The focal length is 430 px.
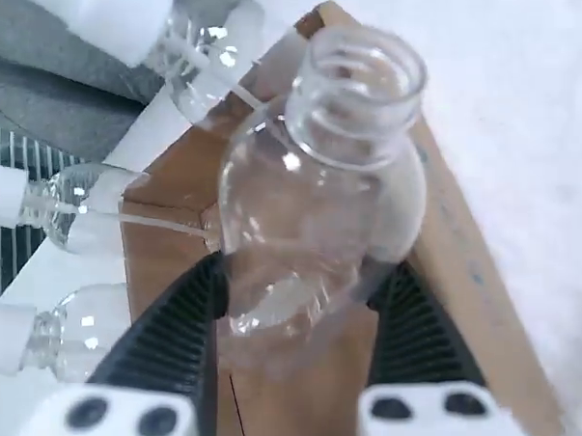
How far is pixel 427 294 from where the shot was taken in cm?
10.9

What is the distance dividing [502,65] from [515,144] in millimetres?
31

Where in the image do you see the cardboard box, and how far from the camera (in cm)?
(180, 175), 23.6 cm

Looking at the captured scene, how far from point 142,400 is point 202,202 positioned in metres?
0.19

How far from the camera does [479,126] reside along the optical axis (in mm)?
161

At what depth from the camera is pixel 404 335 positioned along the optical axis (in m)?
0.10

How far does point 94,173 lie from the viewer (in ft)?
0.70

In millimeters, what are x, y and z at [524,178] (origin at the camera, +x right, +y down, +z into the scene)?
(81, -14, 149)

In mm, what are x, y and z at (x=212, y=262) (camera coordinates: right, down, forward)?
(-22, 13, 125)

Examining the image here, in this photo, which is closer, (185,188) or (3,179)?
(3,179)

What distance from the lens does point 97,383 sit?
8.1 centimetres

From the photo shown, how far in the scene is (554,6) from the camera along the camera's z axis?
15.0cm

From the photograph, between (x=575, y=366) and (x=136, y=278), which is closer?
(x=575, y=366)

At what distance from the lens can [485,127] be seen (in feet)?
0.52

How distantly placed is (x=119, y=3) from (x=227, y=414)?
0.19m

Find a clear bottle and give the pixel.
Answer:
(320, 175)

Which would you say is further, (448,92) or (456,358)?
(448,92)

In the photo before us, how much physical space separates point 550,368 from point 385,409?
0.296 ft

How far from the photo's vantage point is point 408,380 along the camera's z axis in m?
0.08
